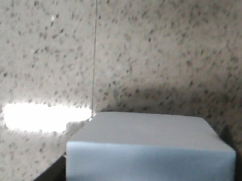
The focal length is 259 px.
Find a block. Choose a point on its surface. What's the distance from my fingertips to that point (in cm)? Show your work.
Where the fingertips would meet: pixel (148, 165), depth ≈ 11.7 cm
Block: pixel (149, 153), depth ≈ 8.7 cm
Ahead = object depth − fingertip depth = 8.7 − 11.7 = -3.0 cm
Right of the fingertips ≈ -0.1 cm
Down from the fingertips ≈ -1.2 cm
Total distance = √(ahead² + right² + down²) = √((-3.0)² + (-0.1)² + (-1.2)²) = 3.2 cm
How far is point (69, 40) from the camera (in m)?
0.144
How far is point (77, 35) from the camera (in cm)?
14.4
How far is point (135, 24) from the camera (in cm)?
14.3
